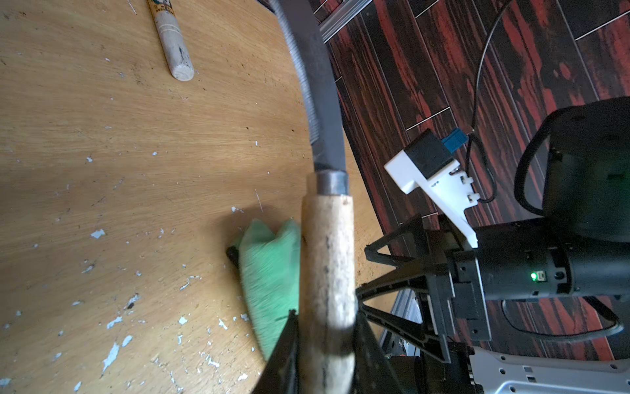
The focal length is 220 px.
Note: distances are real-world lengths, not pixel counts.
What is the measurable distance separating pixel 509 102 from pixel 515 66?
0.225 ft

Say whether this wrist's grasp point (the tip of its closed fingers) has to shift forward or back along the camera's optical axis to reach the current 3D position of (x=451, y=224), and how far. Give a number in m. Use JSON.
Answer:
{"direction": "forward", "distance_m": 0.090}

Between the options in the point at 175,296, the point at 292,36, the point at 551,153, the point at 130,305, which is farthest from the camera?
the point at 175,296

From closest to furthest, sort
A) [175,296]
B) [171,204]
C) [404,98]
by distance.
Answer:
1. [175,296]
2. [171,204]
3. [404,98]

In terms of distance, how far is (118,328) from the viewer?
0.527 ft

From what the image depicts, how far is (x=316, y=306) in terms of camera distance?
72 millimetres

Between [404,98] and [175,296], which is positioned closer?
[175,296]

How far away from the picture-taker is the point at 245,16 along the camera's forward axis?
1.359 ft

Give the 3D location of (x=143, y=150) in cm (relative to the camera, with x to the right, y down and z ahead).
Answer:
(-17.0, -4.4, 20.9)

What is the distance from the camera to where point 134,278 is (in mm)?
176

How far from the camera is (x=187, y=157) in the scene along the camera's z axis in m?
0.240

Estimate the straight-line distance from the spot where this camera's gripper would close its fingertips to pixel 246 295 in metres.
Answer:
0.149

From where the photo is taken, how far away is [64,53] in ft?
0.604

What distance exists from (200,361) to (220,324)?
0.030 m

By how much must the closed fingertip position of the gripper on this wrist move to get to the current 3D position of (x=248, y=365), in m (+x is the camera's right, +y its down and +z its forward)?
(-0.076, 0.108, 0.130)

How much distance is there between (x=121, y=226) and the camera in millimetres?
180

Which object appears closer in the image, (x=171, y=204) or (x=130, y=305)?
(x=130, y=305)

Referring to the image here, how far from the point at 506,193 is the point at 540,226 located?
43.0 cm

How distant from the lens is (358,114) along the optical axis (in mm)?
653

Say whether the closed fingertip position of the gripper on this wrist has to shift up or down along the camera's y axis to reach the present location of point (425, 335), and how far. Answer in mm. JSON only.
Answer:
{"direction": "down", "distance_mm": 55}

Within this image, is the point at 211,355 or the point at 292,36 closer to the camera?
the point at 292,36

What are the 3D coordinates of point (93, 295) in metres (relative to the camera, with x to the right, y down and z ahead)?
(-0.163, 0.063, 0.156)

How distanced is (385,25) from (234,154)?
0.551 metres

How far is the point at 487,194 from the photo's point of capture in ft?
1.747

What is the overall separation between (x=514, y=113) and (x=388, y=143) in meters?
0.274

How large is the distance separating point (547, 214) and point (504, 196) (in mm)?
434

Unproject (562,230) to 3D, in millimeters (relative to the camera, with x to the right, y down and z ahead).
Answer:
(172, 21, 158)
